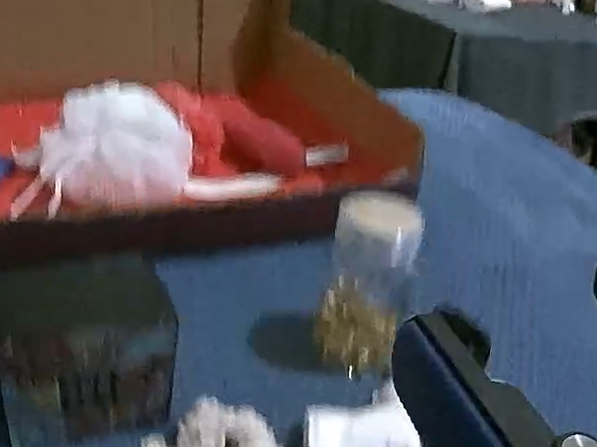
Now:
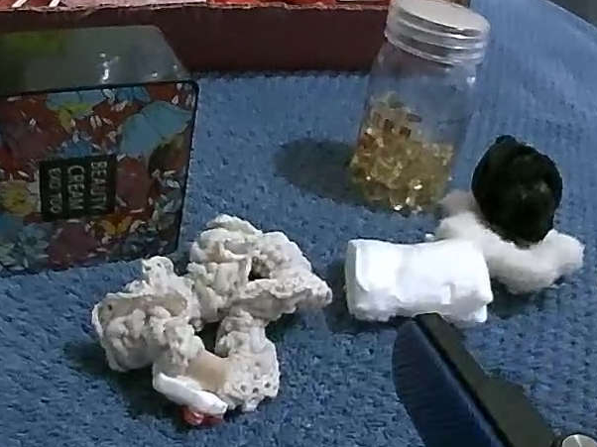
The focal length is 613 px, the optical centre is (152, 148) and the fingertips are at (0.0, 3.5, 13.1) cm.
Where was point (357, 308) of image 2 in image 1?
out of view
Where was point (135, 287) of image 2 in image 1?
out of view
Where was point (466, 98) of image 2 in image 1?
[408, 277]
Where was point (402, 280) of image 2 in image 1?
[346, 442]
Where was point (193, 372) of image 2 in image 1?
out of view
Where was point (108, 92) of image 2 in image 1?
[109, 327]
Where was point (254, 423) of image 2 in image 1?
out of view
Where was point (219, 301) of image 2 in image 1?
out of view
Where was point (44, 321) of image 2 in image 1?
out of view
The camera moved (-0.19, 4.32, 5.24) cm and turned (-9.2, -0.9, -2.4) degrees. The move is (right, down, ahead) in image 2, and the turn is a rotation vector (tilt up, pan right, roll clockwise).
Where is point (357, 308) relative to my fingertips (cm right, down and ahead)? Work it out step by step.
In image 1: out of view, so can't triangulate
Estimated depth ≈ 17.4 cm
Right of the camera ≈ 6.2 cm
Down from the camera ≈ 4.9 cm
Offset = (right, down, depth) - fingertips = (6.2, 4.9, 17.4) - (0.0, 3.5, 13.1) = (6.2, 1.4, 4.3) cm
Between the fingers? no
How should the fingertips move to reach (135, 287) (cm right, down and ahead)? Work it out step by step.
In image 1: out of view, so can't triangulate
Estimated depth ≈ 17.0 cm
Right of the camera = (x - centre x) · depth / focal length = (135 - 152) · 17.0 / 613 = -0.5 cm
Down from the camera = (y - centre y) · depth / focal length = (287 - 148) · 17.0 / 613 = 3.9 cm
Offset = (right, down, depth) - fingertips = (-0.5, 3.9, 17.0) - (0.0, 3.5, 13.1) = (-0.5, 0.4, 3.9) cm
Between the fingers? no
